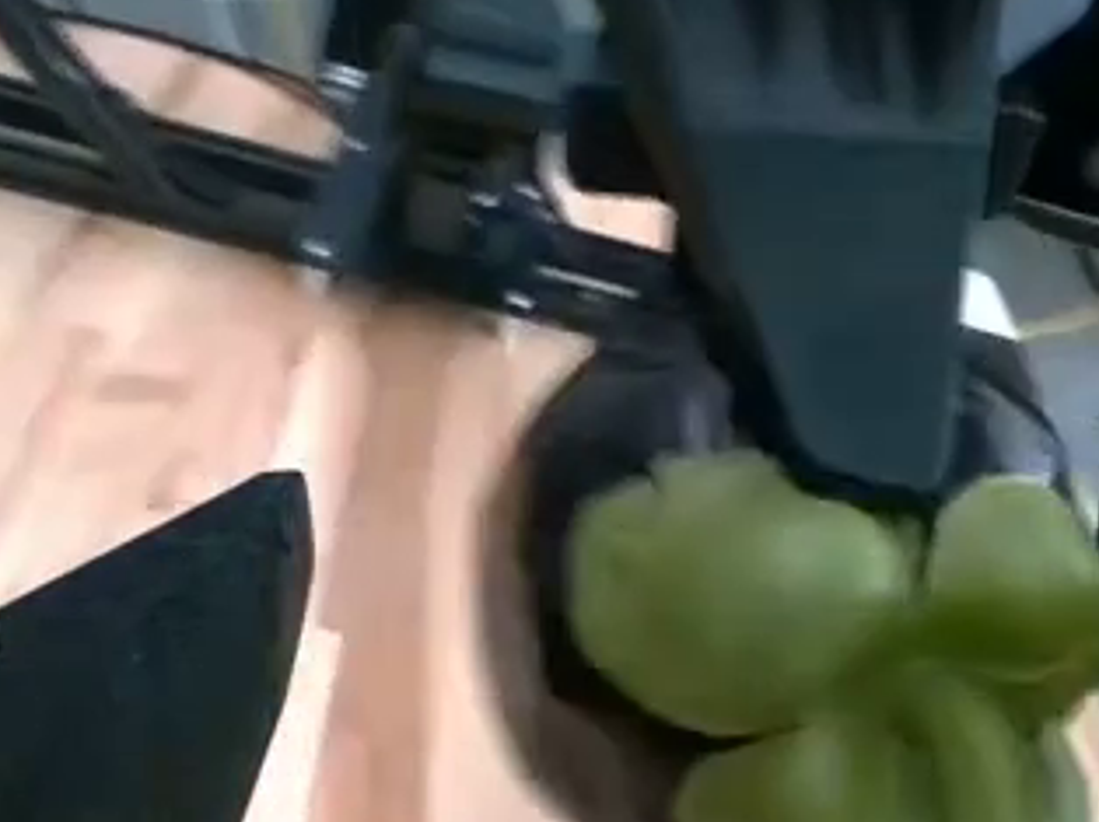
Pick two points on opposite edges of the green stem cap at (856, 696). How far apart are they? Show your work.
Real span ≈ 4.4 cm
Opposite edges: (598, 673), (1065, 716)
Span in the image = √((1065 - 598)² + (716 - 673)²) = 469 px
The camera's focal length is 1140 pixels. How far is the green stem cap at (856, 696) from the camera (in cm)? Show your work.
Distance from the camera = focal length × real span / span in the image = 1140 × 4.4 / 469 = 10.7 cm
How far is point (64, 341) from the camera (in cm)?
50.1
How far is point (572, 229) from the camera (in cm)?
66.8
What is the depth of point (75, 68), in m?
0.54
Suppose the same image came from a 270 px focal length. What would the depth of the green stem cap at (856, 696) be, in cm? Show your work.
Distance from the camera = focal length × real span / span in the image = 270 × 4.4 / 469 = 2.5 cm
